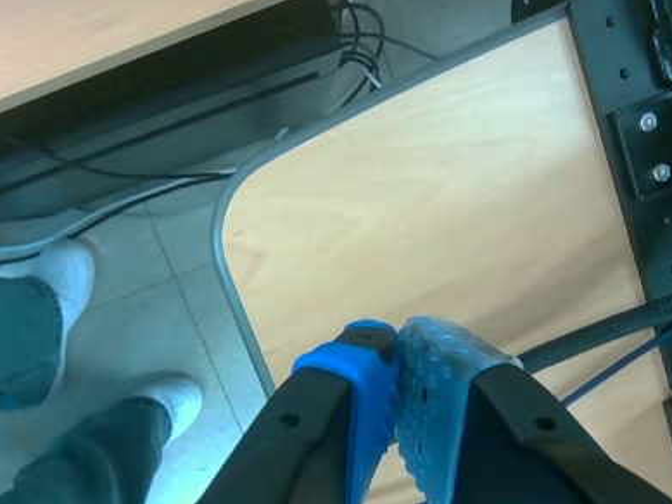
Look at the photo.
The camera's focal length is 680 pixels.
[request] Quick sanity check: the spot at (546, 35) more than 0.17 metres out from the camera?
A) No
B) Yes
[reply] B)
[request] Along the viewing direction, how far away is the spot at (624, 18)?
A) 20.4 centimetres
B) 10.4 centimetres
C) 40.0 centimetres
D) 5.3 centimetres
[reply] C)
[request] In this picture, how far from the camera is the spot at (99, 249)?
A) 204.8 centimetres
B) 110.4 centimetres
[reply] B)
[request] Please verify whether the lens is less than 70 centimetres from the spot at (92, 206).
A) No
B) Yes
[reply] A)
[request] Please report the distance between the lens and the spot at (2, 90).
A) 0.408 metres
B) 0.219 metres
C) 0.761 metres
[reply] A)
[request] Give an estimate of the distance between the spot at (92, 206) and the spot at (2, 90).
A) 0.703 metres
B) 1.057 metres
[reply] A)
